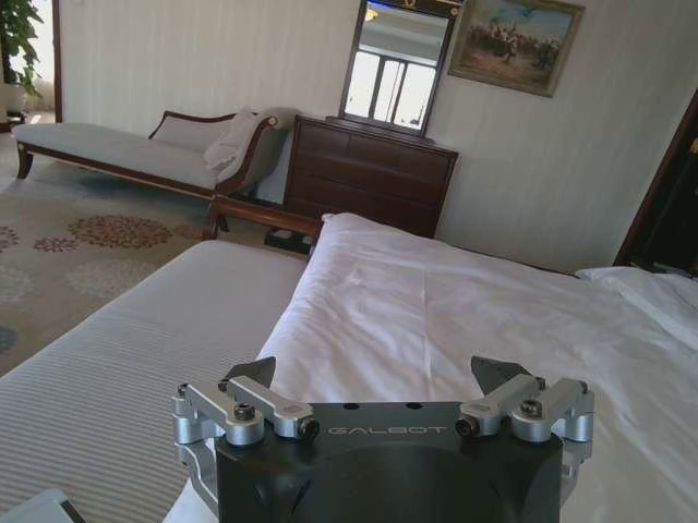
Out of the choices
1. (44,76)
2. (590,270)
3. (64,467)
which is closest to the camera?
(64,467)

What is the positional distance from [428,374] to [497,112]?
9.866ft

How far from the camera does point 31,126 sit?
302.7cm

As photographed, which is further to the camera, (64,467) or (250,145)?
(250,145)

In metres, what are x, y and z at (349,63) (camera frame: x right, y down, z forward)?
(-0.016, -1.542, 3.229)

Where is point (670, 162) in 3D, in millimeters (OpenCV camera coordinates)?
(2348, -776, 3145)

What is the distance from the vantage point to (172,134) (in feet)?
11.44

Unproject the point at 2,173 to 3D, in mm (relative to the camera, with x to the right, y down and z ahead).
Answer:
(-2562, -693, 3124)

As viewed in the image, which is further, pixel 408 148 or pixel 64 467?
pixel 408 148

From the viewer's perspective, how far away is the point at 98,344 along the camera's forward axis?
37.22 inches

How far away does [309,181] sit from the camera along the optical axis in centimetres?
314.6

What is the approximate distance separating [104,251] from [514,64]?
9.937ft

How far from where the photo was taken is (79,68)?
11.495 ft

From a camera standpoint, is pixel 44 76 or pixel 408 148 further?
pixel 44 76

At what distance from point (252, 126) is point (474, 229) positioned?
1957mm

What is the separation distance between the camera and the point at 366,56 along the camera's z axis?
3.21 metres

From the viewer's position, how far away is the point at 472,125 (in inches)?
131.25

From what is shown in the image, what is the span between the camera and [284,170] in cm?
349.0

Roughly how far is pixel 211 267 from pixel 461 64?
265.0 cm

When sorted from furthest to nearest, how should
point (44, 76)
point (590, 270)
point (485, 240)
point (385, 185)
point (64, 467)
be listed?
point (44, 76) > point (485, 240) > point (385, 185) > point (590, 270) > point (64, 467)

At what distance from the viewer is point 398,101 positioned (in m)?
3.31

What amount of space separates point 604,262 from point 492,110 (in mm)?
1582

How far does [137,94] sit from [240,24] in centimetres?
104.6
